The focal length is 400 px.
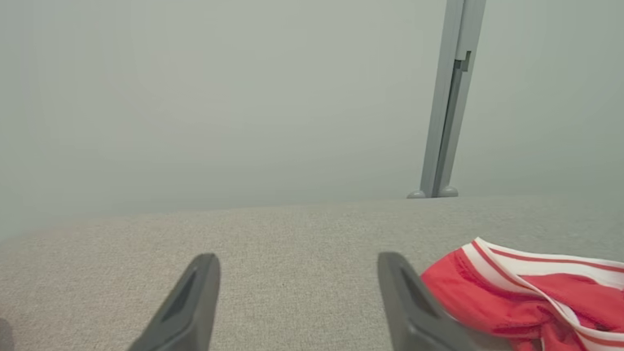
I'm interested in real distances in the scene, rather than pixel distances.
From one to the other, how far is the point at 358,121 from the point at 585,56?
434mm

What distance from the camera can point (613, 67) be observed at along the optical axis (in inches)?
30.81

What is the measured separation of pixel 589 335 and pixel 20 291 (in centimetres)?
45.3

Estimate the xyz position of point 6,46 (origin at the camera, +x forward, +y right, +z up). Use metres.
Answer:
(0.663, -0.494, 0.208)

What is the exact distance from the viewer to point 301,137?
77.3 cm

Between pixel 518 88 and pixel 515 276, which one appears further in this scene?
pixel 518 88

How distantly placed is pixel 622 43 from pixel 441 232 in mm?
631

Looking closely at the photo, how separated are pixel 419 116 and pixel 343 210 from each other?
1.215 ft

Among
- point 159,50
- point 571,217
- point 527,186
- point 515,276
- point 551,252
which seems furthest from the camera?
point 527,186

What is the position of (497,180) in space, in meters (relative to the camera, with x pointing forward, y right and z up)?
(0.862, 0.394, -0.012)

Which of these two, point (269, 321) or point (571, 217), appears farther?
point (571, 217)

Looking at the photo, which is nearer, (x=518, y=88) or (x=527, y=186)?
(x=518, y=88)

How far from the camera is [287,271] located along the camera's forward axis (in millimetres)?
358

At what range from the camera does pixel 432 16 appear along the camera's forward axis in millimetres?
718

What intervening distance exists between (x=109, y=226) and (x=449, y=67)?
619mm

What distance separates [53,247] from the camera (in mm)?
428

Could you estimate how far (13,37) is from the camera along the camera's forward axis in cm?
65.9

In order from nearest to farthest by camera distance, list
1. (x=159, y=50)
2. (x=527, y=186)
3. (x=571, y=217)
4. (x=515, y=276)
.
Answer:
(x=515, y=276)
(x=571, y=217)
(x=159, y=50)
(x=527, y=186)

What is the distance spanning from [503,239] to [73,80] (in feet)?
2.300

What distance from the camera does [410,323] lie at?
0.258 feet

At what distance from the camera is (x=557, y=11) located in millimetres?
738

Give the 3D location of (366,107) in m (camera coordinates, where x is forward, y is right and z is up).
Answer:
(0.764, 0.100, 0.123)

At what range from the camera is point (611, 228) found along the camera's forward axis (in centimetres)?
43.2
